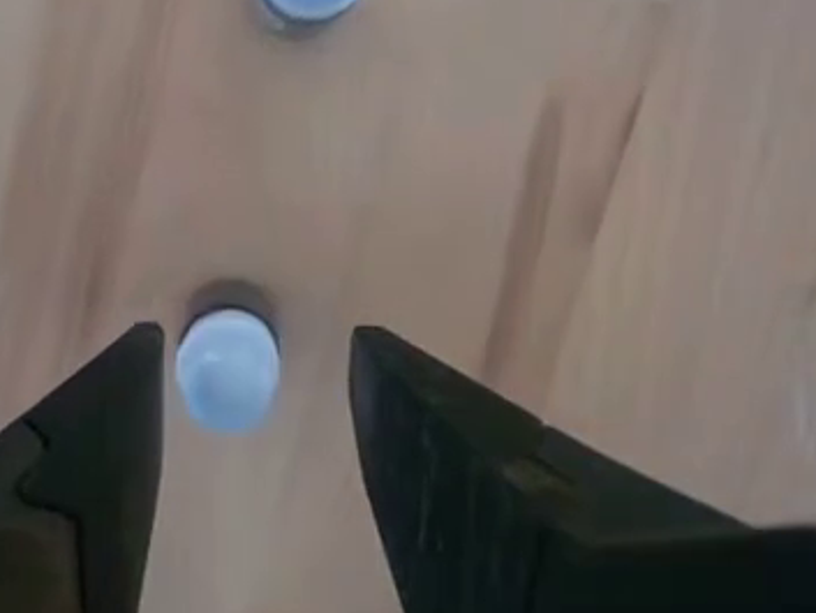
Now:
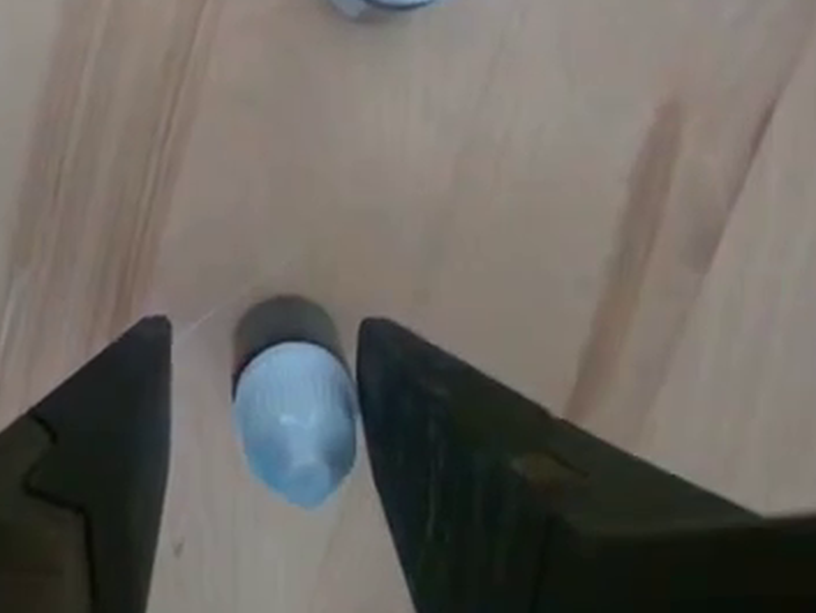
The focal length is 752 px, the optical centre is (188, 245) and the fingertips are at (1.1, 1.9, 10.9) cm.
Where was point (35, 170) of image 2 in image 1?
[19, 177]
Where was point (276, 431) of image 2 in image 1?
[204, 370]
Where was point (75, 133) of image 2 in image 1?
[52, 142]
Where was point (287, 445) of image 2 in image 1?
[213, 381]
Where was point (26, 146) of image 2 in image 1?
[12, 156]
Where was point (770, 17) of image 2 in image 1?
[626, 29]
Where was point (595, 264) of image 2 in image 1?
[497, 243]
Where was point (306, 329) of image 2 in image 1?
[242, 302]
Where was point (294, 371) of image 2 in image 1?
[231, 332]
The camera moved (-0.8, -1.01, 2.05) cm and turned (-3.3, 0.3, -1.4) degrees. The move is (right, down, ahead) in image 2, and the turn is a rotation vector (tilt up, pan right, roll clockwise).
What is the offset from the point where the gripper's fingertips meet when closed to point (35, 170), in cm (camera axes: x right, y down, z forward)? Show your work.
Match in image 1: (19, 177)
Lens distortion: small
Corrected for the turn = (19, 177) rotated by (3.3, -0.3, 1.4) degrees = (16, 129)
Parallax in y = 129 - 170 = -41 px
Pixels from centre = 129 - 245 = -116 px
Depth = (focal length * move down - pixels from centre * move ahead) / parallax = (752 * (-1.01) - (-116) * 2.05) / (-41) = (-759.52 - (-237.8)) / (-41) = -521.72 / (-41) = 12.7 cm
Right of the camera = (x - centre x) * depth / focal length = (35 - 188) * 12.7 / 752 = -2.6 cm
Down from the camera = (y - centre y) * depth / focal length = (170 - 245) * 12.7 / 752 = -1.3 cm
Offset = (right, down, depth) - fingertips = (-2.6, -1.3, 12.7) - (1.1, 1.9, 10.9) = (-3.7, -3.2, 1.8) cm
If I closed now, would that point be between the fingertips? no
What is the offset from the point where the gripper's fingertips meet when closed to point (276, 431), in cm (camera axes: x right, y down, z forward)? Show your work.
Match in image 1: (204, 370)
Lens distortion: small
Corrected for the turn = (204, 370) rotated by (3.3, -0.3, 1.4) degrees = (197, 326)
Parallax in y = 326 - 431 = -105 px
Pixels from centre = 326 - 245 = 81 px
Depth = (focal length * move down - pixels from centre * move ahead) / parallax = (752 * (-1.01) - 81 * 2.05) / (-105) = (-759.52 - 166.05) / (-105) = -925.57 / (-105) = 8.8 cm
Right of the camera = (x - centre x) * depth / focal length = (276 - 188) * 8.8 / 752 = 1.0 cm
Down from the camera = (y - centre y) * depth / focal length = (431 - 245) * 8.8 / 752 = 2.2 cm
Offset = (right, down, depth) - fingertips = (1.0, 2.2, 8.8) - (1.1, 1.9, 10.9) = (-0.1, 0.3, -2.1) cm
If I closed now, would that point be between the fingertips? yes
